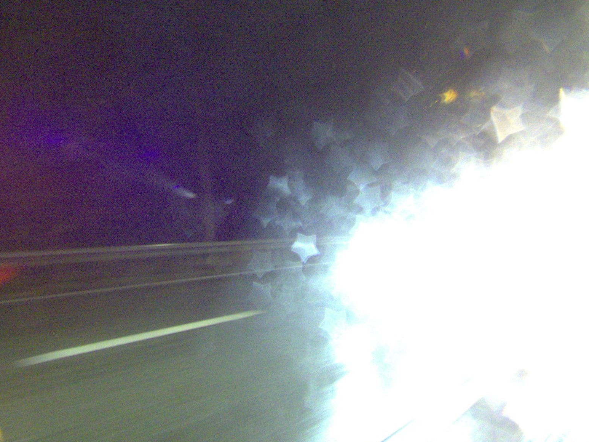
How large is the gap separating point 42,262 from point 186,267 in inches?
166

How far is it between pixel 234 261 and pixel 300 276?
10.3 feet

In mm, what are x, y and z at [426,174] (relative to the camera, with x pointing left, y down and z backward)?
(-20280, -6984, -60510)

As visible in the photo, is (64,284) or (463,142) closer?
(64,284)

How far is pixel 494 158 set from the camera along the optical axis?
29.4 m

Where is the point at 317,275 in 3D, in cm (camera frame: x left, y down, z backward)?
(-57, 135, -987)

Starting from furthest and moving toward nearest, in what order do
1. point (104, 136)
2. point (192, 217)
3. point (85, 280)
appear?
point (192, 217), point (104, 136), point (85, 280)

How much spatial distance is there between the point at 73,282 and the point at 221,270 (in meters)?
3.43

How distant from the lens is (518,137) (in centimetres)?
3237

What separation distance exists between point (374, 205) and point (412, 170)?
41.3m

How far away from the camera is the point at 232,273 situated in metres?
9.70

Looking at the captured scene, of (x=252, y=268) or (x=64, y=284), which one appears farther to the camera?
(x=252, y=268)

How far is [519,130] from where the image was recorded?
27.1m

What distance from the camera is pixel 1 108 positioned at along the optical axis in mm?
8605

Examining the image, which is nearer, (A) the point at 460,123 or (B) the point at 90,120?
(B) the point at 90,120

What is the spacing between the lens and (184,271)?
9467 millimetres

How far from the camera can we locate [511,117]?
28339 mm

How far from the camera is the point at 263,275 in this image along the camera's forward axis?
9.68m

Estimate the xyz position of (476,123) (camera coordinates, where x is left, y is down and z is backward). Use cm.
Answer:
(-1429, -747, -3123)

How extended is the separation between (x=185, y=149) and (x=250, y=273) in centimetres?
1900

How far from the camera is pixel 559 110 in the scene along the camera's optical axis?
27842mm

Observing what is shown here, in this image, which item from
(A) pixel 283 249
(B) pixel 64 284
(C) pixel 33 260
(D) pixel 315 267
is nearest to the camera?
(C) pixel 33 260

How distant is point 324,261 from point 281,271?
2.16 metres
